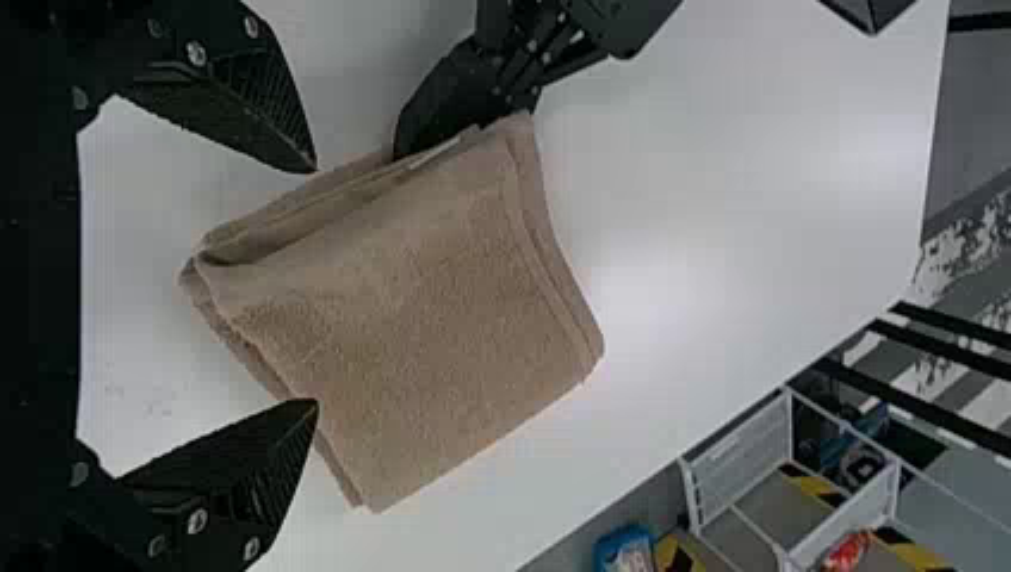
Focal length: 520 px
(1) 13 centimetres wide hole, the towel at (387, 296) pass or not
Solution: No.
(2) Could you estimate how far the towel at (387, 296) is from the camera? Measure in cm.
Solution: Roughly 29.1 centimetres.
